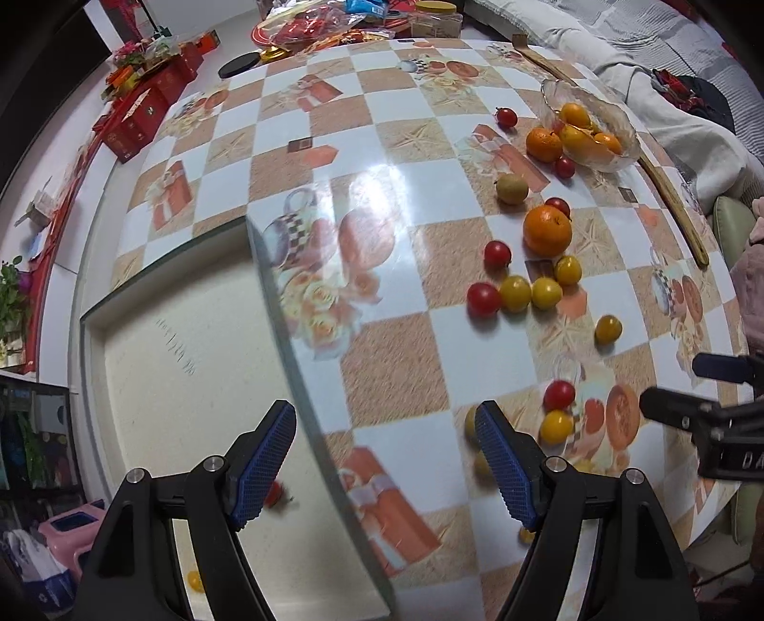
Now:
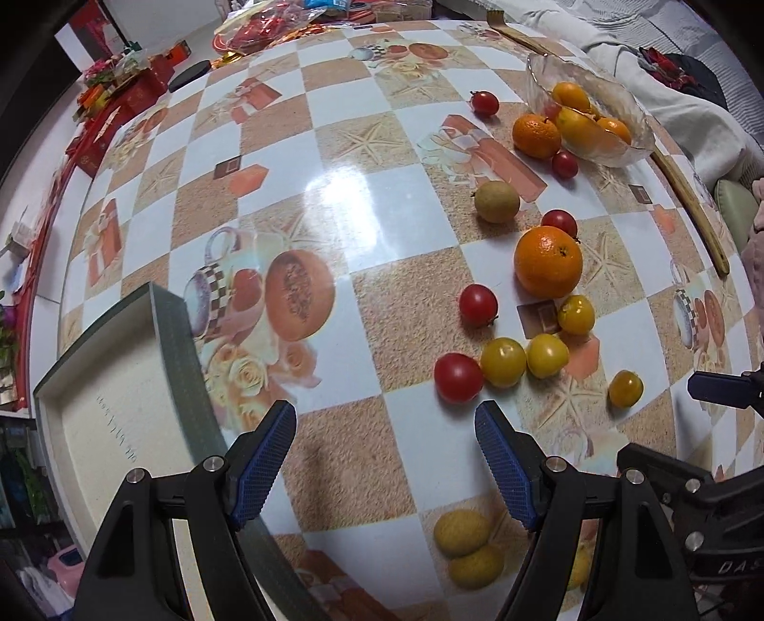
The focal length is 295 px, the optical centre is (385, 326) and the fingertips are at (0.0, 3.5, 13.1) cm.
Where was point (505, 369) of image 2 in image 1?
[517, 296]
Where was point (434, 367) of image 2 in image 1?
[467, 292]
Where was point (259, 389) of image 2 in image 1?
[330, 305]
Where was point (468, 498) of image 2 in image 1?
[491, 398]
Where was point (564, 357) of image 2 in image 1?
[559, 293]
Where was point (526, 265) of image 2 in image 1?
[531, 231]
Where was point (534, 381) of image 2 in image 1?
[537, 313]
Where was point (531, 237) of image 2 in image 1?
[535, 212]
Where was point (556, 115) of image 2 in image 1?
[560, 130]
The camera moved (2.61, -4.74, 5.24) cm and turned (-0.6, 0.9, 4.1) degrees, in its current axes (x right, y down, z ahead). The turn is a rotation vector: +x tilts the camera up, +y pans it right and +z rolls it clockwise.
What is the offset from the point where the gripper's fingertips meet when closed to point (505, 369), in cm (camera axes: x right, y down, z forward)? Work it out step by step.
Same point in image 1: (517, 296)
Lens distortion: too large to triangulate
Estimated depth ~ 12.7 cm
Right of the camera ~ 5.6 cm
Down from the camera ~ 2.0 cm
Offset = (right, down, depth) - fingertips = (5.6, 2.0, 12.7) - (0.0, 3.5, 13.1) = (5.6, -1.5, -0.4) cm
Between the fingers? no
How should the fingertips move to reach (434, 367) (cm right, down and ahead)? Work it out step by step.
Same point in image 1: (467, 292)
Lens distortion: small
Without the rotation = (467, 292) rotated by (0.6, -0.9, -4.1) degrees = (459, 283)
Parallax in y = 283 - 367 = -84 px
Pixels from centre = 283 - 326 = -43 px
Depth = (focal length * move down - pixels from centre * move ahead) / parallax = (295 * (-4.74) - (-43) * 5.24) / (-84) = (-1398.3 - (-225.32)) / (-84) = -1172.98 / (-84) = 14.0 cm
Right of the camera = (x - centre x) * depth / focal length = (434 - 385) * 14.0 / 295 = 2.3 cm
Down from the camera = (y - centre y) * depth / focal length = (367 - 326) * 14.0 / 295 = 1.9 cm
Offset = (right, down, depth) - fingertips = (2.3, 1.9, 14.0) - (0.0, 3.5, 13.1) = (2.3, -1.6, 0.9) cm
Between the fingers? maybe
